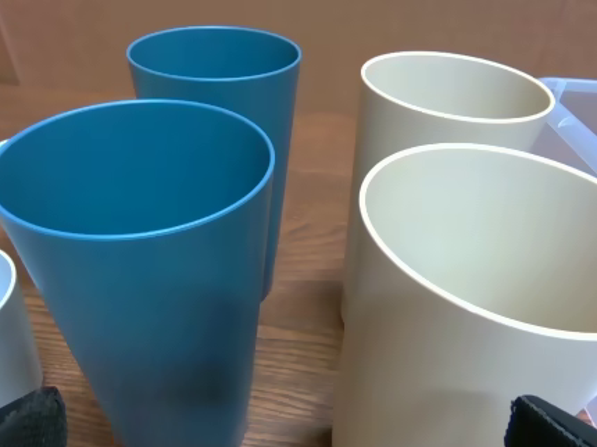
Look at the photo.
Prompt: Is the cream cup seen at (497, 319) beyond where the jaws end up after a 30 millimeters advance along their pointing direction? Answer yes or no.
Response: No.

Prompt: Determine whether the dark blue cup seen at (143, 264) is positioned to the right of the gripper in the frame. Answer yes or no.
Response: No.

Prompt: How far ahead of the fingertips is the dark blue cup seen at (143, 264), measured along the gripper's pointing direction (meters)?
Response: 0.035

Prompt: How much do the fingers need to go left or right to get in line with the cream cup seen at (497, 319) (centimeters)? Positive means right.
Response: 4.6

